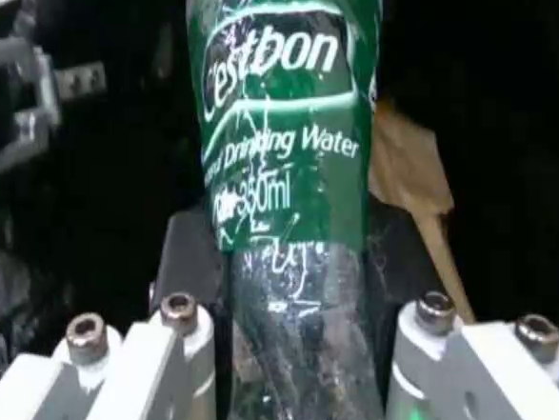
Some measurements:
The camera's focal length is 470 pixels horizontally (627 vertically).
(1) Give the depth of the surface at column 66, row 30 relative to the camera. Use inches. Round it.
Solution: 8 in
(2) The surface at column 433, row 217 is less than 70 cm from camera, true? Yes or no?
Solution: yes
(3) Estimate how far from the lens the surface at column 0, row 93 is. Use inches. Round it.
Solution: 7 in
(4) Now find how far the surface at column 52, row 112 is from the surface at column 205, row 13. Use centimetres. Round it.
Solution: 12 cm
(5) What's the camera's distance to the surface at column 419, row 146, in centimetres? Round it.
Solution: 29 cm
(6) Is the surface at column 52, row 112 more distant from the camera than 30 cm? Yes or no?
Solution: no
